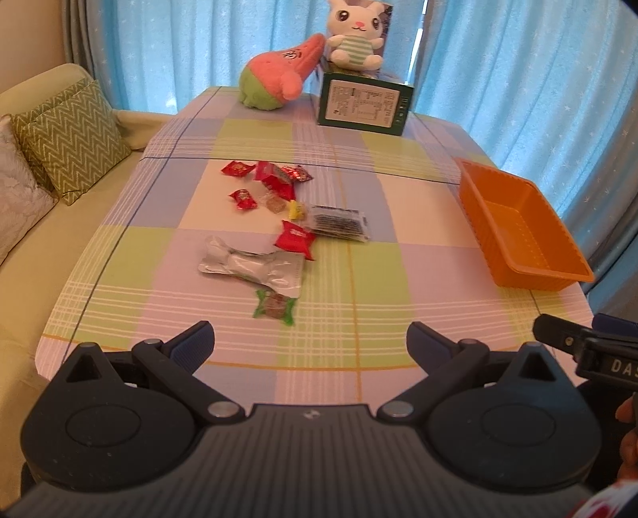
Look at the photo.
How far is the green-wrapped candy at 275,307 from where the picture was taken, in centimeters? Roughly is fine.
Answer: 29 cm
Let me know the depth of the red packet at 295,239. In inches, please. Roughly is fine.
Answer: 13 in
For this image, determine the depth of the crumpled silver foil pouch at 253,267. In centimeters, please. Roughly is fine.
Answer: 31 cm
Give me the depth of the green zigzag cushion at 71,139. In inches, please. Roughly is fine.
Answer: 30 in
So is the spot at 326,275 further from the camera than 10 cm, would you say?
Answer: yes
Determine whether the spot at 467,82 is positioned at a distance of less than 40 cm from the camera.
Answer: no
